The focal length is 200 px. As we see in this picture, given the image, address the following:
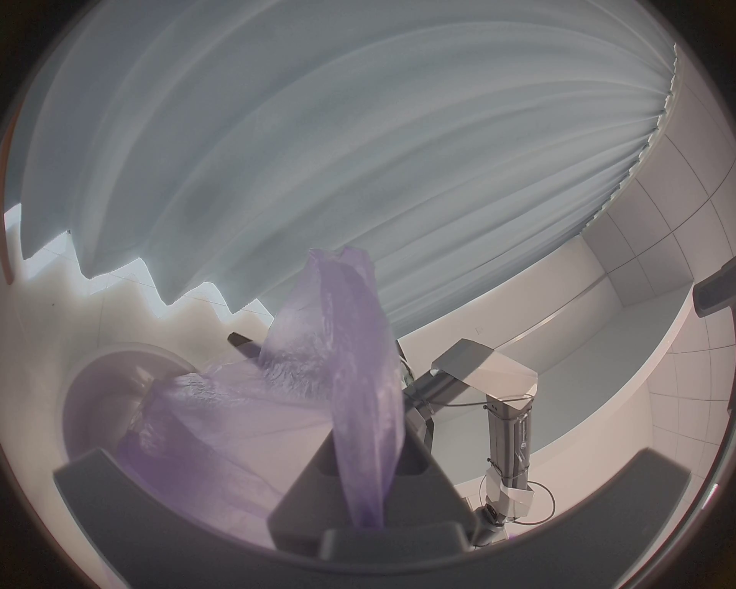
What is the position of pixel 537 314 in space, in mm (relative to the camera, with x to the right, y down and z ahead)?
(1817, 207, 1730)

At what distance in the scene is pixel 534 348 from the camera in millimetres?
1691

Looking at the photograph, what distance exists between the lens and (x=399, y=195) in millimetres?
440

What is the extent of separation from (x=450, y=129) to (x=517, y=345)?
2.20 metres

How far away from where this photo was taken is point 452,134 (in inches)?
13.94

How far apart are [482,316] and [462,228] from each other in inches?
65.40

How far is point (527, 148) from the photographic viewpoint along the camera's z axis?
14.66 inches

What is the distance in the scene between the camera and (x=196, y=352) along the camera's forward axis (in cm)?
43.4

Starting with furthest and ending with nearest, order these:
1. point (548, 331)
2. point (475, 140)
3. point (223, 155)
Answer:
point (548, 331)
point (475, 140)
point (223, 155)

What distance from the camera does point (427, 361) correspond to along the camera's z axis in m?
2.10

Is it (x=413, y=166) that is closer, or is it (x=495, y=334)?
(x=413, y=166)

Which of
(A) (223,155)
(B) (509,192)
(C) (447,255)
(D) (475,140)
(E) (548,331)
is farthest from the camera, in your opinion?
(E) (548,331)

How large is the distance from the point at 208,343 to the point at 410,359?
2.02m

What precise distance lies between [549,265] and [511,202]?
1.88 meters

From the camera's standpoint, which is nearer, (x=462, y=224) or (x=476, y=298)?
(x=462, y=224)

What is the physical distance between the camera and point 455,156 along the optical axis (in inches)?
15.40

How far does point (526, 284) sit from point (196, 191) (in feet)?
8.40

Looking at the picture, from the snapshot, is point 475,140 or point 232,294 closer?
point 475,140

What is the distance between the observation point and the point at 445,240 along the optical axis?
66.9cm

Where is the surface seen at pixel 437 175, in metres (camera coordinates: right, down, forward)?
(0.168, -0.287, 0.421)

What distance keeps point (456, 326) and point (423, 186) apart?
1911 millimetres

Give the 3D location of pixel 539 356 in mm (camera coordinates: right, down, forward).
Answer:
(1832, 659, 1654)

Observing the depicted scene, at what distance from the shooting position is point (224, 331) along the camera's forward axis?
55.4 centimetres
